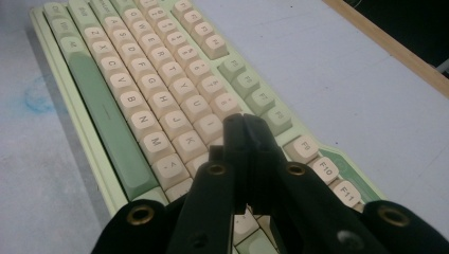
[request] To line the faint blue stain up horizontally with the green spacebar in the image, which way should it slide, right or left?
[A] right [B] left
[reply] [A]
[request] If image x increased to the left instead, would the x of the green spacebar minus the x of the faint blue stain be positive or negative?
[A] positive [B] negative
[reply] [B]
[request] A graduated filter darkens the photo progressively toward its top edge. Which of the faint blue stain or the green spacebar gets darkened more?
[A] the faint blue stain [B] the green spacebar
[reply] [A]
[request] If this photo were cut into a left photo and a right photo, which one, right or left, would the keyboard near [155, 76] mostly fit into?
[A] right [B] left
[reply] [B]
